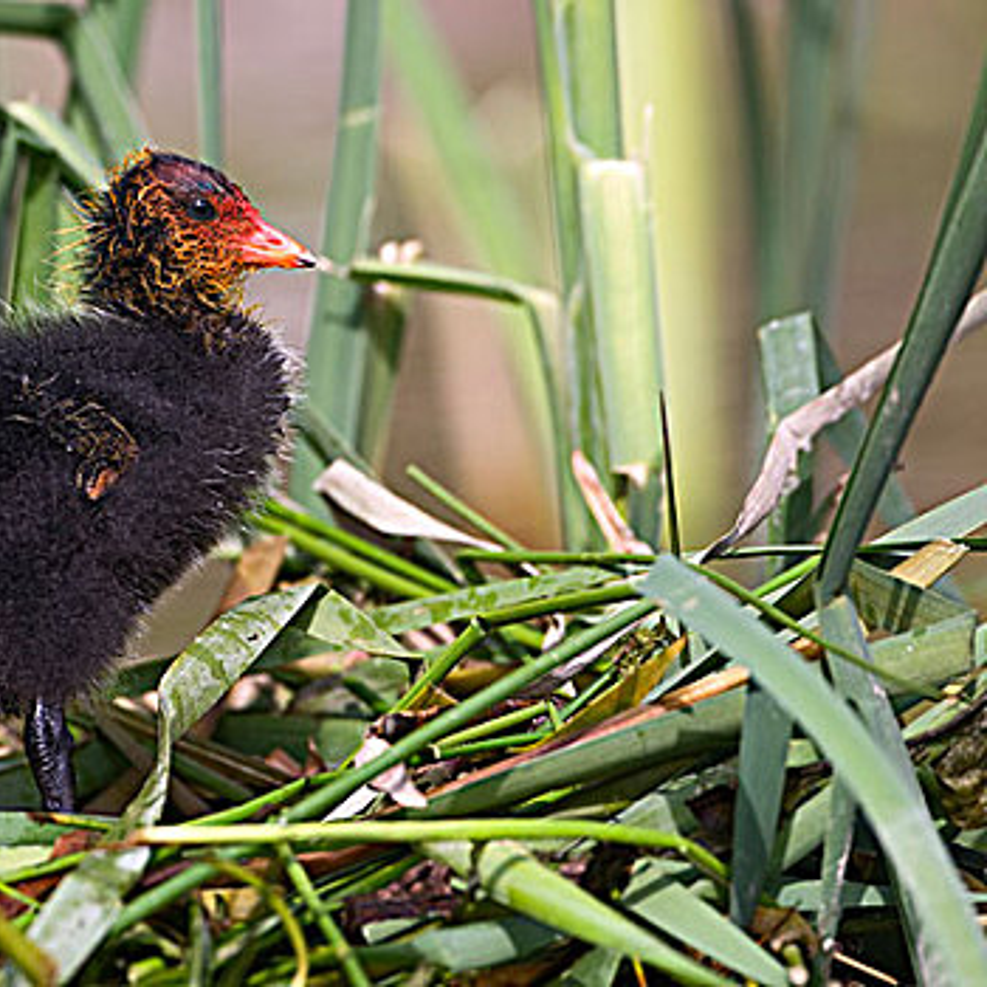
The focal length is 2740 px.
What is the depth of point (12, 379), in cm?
62.4
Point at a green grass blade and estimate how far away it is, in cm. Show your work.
Pixel: (762, 706)
Edges: (745, 920), (796, 317)
Size in the image = √((796 − 745)² + (920 − 317)²) = 605 px
Real size ≈ 11.5 cm
Distance = focal length × real size ÷ size in the image = 2740 × 11.5 ÷ 605 = 52.1 cm
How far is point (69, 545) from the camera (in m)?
0.607
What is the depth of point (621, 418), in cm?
75.2
